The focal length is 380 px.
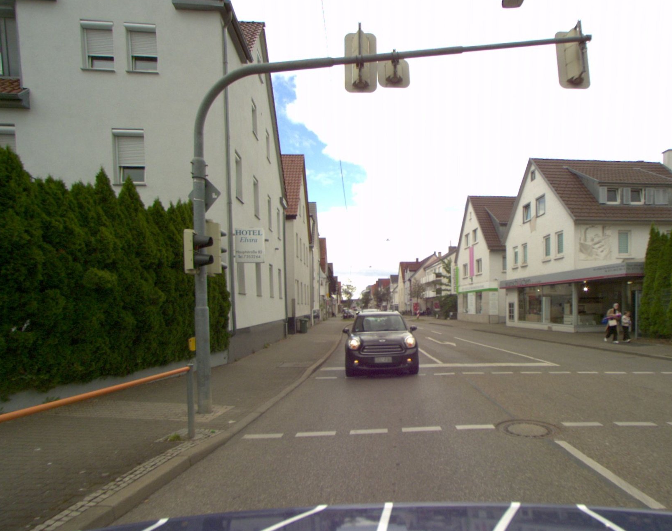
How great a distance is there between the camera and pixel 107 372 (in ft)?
22.7

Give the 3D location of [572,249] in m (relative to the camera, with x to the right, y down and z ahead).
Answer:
(13.30, -0.97, 19.60)

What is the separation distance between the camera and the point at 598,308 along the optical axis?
23.3 meters

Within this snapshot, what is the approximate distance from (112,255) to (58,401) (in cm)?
245

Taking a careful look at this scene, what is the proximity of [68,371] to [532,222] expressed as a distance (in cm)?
2576

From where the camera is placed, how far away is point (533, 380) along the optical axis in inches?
314

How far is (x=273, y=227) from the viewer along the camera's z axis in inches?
708

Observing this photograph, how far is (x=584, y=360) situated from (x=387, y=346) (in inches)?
269

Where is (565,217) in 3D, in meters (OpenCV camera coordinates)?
(13.32, -2.79, 20.43)

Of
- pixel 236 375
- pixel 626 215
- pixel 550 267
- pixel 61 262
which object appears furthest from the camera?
pixel 550 267

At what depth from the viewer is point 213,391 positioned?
803cm

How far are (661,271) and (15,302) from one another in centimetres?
1899

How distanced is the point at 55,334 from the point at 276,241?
12.8 metres

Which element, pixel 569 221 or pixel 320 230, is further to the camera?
pixel 320 230

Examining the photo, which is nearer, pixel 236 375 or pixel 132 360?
pixel 132 360

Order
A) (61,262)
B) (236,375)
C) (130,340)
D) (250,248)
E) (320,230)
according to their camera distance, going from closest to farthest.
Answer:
(61,262), (130,340), (236,375), (250,248), (320,230)

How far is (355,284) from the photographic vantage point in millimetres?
53865

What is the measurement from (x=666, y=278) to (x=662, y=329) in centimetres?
204

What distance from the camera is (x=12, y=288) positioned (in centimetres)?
557

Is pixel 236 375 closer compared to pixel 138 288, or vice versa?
pixel 138 288

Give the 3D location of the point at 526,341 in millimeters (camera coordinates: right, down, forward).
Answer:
(10080, 3908, 18169)

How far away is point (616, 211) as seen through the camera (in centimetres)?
1972

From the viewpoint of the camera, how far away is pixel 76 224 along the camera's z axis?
677 cm
